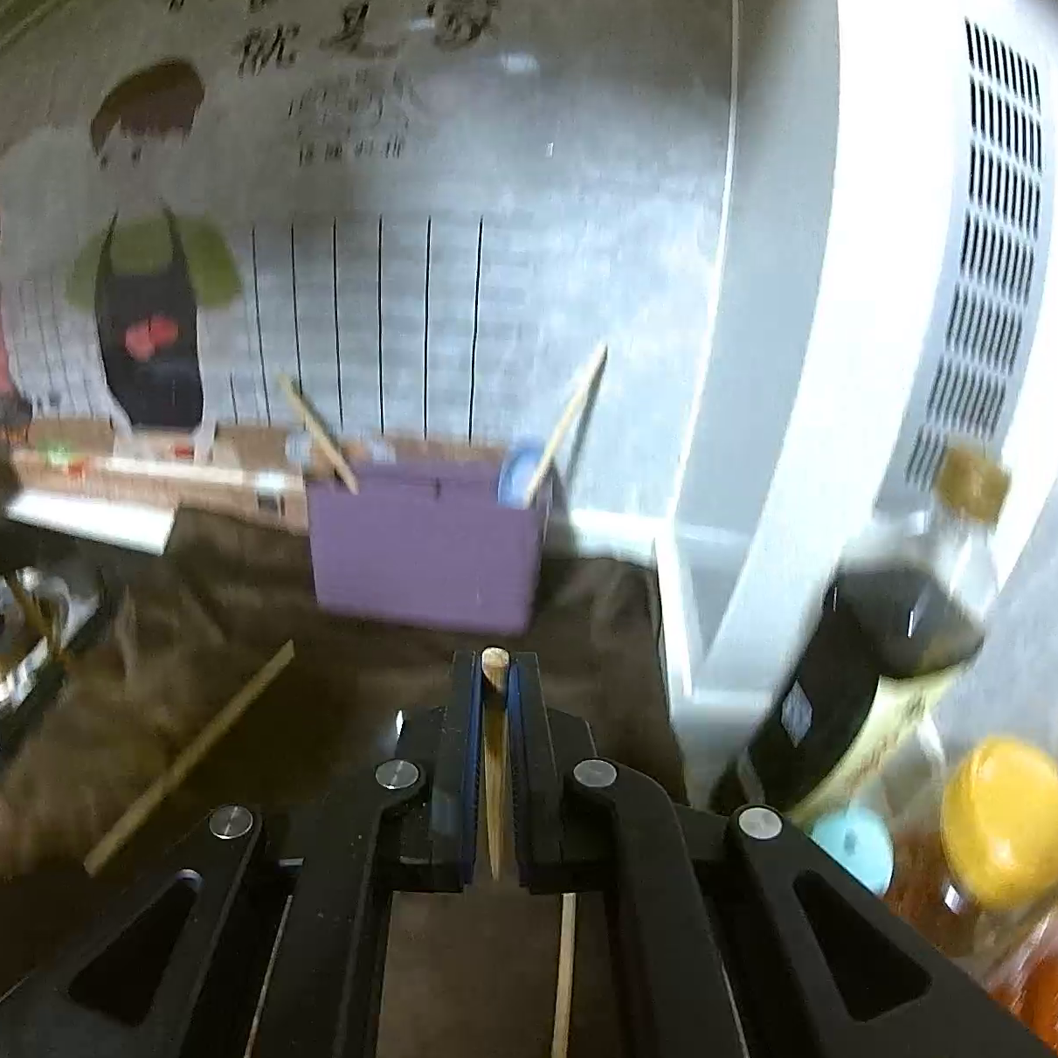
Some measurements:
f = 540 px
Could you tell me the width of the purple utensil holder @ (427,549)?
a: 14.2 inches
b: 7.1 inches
b
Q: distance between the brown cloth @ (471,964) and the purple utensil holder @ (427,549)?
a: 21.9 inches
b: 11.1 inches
b
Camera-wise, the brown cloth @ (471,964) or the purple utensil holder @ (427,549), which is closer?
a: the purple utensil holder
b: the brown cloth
b
